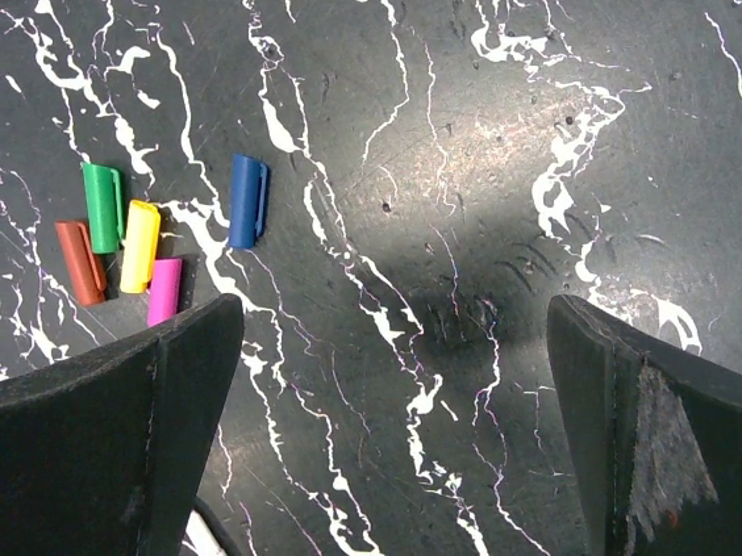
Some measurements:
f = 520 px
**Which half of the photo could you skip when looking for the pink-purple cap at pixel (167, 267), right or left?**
right

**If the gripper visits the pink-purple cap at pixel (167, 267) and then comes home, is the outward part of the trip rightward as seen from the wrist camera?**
no

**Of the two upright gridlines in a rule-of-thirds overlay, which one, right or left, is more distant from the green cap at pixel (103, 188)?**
right

